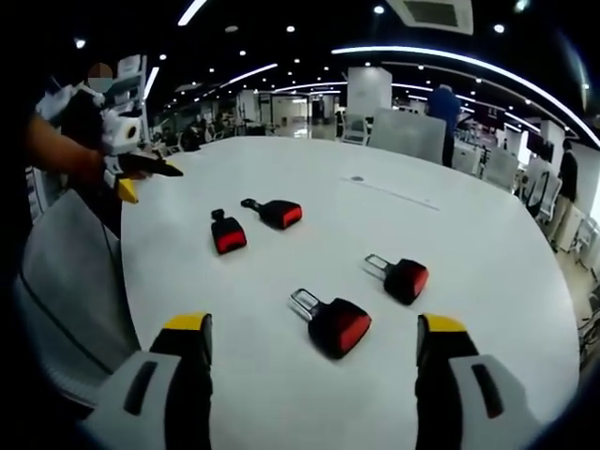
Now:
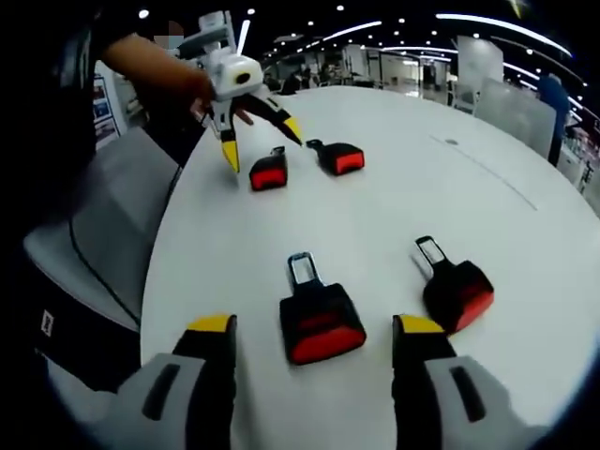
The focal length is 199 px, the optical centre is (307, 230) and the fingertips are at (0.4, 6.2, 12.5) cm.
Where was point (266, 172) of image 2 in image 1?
[228, 236]
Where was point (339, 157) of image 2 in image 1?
[284, 214]
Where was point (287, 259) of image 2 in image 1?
[290, 297]
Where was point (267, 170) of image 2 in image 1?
[228, 234]
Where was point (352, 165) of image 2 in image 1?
[294, 218]
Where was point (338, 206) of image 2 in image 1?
[297, 252]
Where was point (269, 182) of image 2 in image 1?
[232, 244]
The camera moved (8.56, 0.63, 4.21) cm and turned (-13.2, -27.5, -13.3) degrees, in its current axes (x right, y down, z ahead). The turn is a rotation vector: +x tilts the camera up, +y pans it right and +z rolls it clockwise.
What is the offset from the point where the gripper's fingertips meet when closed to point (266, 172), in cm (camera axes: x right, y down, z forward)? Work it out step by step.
Same point in image 1: (228, 236)
Lens distortion: small
Without the rotation = (228, 236) rotated by (13.2, 27.5, 13.3) degrees = (332, 183)
Disparity in x = 332 − 266 = 66 px
Pixels from centre = 332 − 307 = 25 px
Depth = (focal length × move right − pixels from centre × move ahead) / disparity = (199 × 8.56 − 25 × 4.21) / 66 = (1703.44 − 105.25) / 66 = 1598.19 / 66 = 24.2 cm
Right of the camera ≈ -5.2 cm
Down from the camera ≈ -7.5 cm
From the fingertips = (right, down, depth) − fingertips = (-5.2, -7.5, 24.2) − (0.4, 6.2, 12.5) = (-5.6, -13.7, 11.7) cm
Between the fingers? no
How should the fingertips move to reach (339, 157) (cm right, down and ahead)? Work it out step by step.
Same point in image 1: (284, 214)
Lens distortion: small
Without the rotation = (284, 214) rotated by (13.2, 27.5, 13.3) degrees = (395, 169)
Disparity in x = 395 − 339 = 56 px
Pixels from centre = 395 − 307 = 88 px
Depth = (focal length × move right − pixels from centre × move ahead) / disparity = (199 × 8.56 − 88 × 4.21) / 56 = (1703.44 − 370.48) / 56 = 1332.96 / 56 = 23.8 cm
Right of the camera ≈ 4.1 cm
Down from the camera ≈ -9.2 cm
From the fingertips = (right, down, depth) − fingertips = (4.1, -9.2, 23.8) − (0.4, 6.2, 12.5) = (3.7, -15.4, 11.3) cm
Between the fingers? no
